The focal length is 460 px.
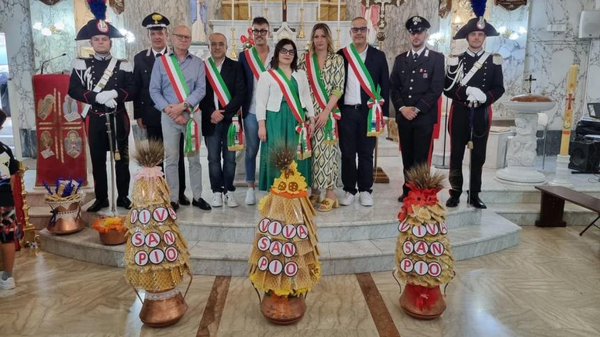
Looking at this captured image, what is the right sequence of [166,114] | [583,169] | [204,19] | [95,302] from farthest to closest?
[204,19] → [583,169] → [166,114] → [95,302]

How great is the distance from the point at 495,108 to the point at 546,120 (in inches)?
68.1

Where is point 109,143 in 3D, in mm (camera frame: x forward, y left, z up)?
(4109, 1693, 226)

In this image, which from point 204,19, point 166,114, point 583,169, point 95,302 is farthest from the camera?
point 204,19

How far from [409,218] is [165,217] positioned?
1.44 m

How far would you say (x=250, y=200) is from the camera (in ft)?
14.1

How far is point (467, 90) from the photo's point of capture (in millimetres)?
4109

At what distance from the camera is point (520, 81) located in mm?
7762

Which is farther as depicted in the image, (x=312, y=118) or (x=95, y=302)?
(x=312, y=118)

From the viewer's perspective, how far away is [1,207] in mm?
3133

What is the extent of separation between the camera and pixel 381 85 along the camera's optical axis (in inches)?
160

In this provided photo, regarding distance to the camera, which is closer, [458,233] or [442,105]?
[458,233]

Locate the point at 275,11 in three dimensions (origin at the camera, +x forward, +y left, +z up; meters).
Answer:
(8.00, 0.43, 2.72)

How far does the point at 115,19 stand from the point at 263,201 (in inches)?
264

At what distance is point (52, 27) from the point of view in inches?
281

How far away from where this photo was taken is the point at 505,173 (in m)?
5.66

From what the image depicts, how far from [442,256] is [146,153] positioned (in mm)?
1862

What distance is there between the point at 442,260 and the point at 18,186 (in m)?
3.50

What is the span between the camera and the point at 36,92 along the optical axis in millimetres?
4668

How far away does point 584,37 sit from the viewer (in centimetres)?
746

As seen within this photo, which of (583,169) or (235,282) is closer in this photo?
(235,282)

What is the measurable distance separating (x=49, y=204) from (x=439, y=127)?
511 centimetres

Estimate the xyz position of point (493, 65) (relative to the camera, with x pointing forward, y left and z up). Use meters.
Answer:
(4.14, -1.73, 0.93)
